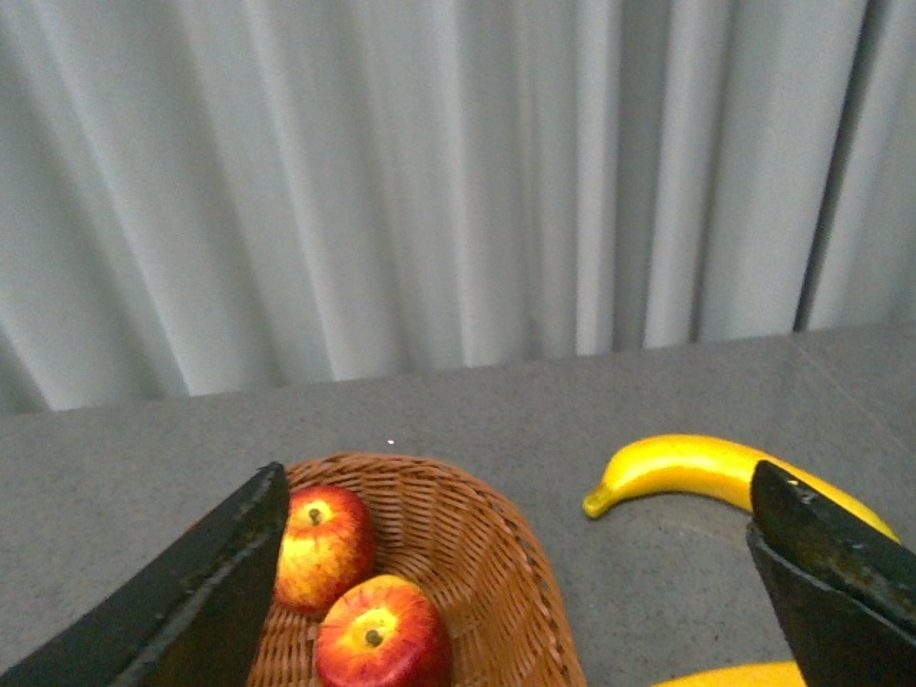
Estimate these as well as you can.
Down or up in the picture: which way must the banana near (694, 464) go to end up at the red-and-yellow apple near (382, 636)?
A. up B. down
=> B
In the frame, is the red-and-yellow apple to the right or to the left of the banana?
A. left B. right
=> A
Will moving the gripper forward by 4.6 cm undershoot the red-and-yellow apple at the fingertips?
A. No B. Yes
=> B
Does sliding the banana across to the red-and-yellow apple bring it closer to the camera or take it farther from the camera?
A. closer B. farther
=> A
